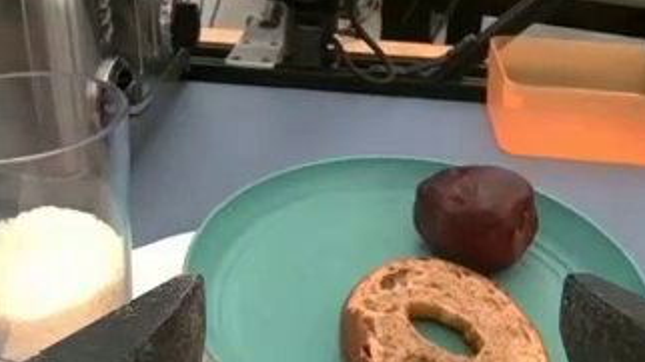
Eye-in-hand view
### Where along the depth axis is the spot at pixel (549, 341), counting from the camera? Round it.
35 centimetres

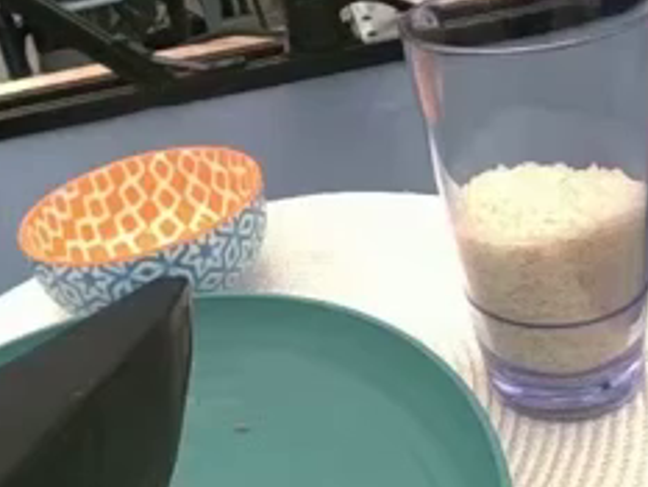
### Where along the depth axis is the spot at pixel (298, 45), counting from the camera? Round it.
74 centimetres

